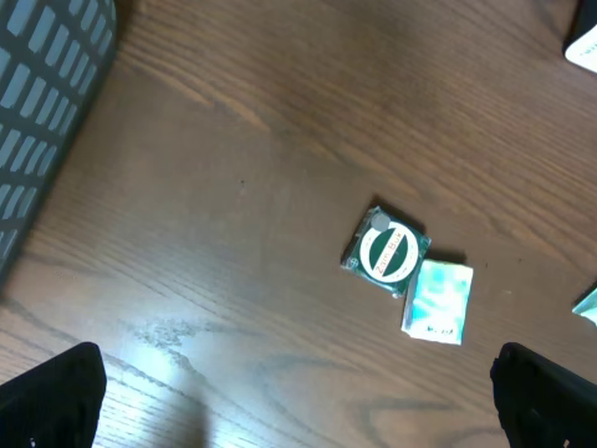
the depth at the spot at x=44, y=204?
36.5 centimeters.

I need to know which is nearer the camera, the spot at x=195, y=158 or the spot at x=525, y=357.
the spot at x=525, y=357

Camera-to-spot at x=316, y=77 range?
I'd say 39.8 centimeters.

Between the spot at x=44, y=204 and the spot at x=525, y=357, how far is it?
I'd say 39.9 centimeters.

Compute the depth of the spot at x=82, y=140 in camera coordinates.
About 37.0 centimeters.

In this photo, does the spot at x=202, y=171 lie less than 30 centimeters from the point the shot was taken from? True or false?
false

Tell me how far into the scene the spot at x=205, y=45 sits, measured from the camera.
Somewhere near 38.5 centimeters.

